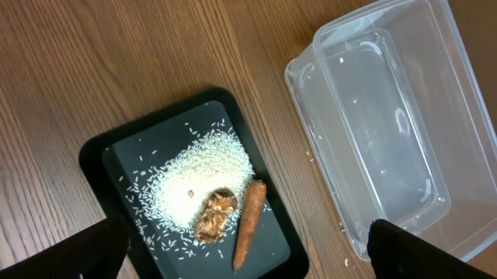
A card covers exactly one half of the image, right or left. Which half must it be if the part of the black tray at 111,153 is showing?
Right

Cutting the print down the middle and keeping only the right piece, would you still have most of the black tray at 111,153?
No

